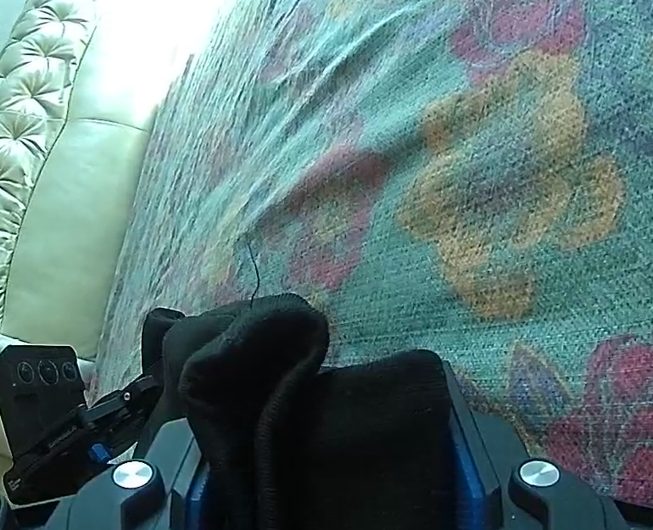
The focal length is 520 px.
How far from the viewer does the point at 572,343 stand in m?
0.108

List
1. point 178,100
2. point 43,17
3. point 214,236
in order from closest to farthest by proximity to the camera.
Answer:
point 214,236 → point 178,100 → point 43,17

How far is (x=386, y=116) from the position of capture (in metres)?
0.207

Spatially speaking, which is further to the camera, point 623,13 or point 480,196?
point 480,196

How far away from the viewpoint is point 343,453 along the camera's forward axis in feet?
0.313

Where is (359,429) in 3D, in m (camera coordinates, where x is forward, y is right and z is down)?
(0.098, 0.006, 0.032)

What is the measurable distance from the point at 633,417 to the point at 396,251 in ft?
0.351

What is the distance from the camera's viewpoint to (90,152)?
1310 mm

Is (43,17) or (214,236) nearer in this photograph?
(214,236)

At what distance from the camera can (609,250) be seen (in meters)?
0.103

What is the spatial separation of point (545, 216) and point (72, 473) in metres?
0.390

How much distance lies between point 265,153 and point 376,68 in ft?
0.473

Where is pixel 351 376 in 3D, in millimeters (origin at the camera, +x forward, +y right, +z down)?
(105, 5, 22)

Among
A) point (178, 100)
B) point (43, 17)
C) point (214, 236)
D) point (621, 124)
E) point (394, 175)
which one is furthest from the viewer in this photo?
point (43, 17)

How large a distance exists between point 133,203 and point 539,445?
132.2 cm

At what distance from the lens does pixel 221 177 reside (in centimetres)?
48.0

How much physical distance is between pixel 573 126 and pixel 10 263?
138.3cm

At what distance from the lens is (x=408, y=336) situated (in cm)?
16.7

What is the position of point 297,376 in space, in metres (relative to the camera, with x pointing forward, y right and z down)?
(0.099, -0.006, 0.021)

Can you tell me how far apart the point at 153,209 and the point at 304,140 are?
0.718 m

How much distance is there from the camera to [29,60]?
1353 mm

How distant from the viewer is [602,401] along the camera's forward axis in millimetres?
96

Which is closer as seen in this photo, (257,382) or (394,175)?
(257,382)
